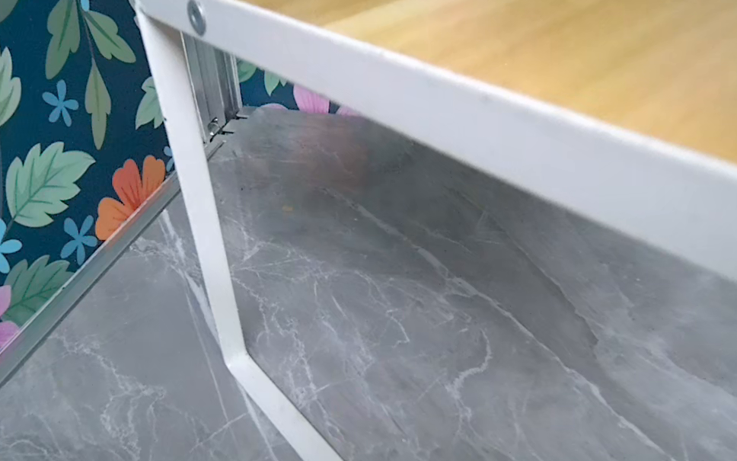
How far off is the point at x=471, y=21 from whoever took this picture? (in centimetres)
I'd say 10.0 cm.
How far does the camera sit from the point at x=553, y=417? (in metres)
The camera is 0.221 m from the point at x=553, y=417.
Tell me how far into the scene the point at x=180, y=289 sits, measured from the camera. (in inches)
That's 11.1 in.
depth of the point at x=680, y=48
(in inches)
3.4 in from the camera.
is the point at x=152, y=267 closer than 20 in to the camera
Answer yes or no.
yes
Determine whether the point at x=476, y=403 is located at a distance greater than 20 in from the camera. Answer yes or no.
no
